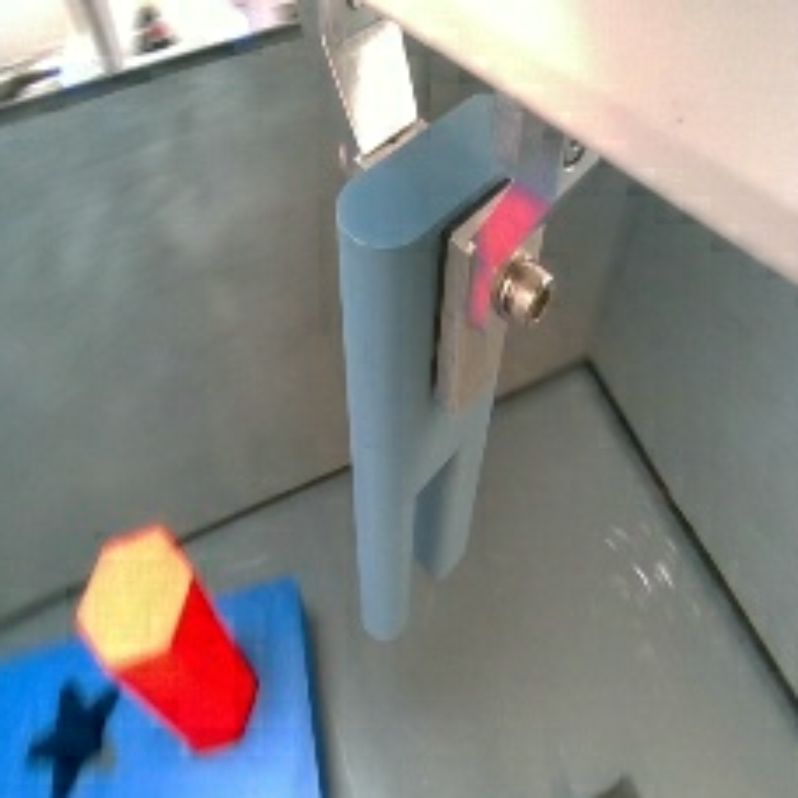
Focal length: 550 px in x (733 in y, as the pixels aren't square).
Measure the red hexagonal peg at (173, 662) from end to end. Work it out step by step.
Physical size ≈ 9.9 cm
Edges: (105, 547), (221, 743)
Size in the image = √((221 - 105)² + (743 - 547)²) = 228 px
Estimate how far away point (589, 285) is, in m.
0.415
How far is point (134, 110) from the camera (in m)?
0.320
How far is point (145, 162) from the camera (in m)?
0.326
